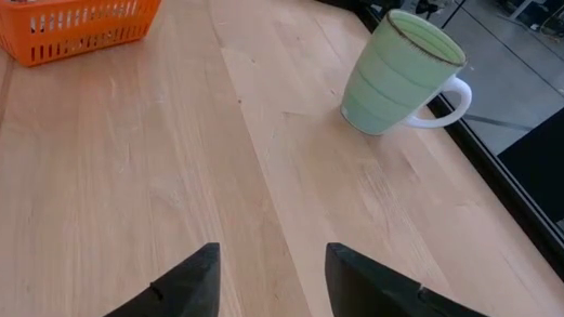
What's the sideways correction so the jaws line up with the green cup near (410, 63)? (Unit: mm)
Right by 142 millimeters
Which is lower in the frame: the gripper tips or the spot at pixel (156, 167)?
The gripper tips
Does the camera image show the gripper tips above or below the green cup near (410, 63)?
Below
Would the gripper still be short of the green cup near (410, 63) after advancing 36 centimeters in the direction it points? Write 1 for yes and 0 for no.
0
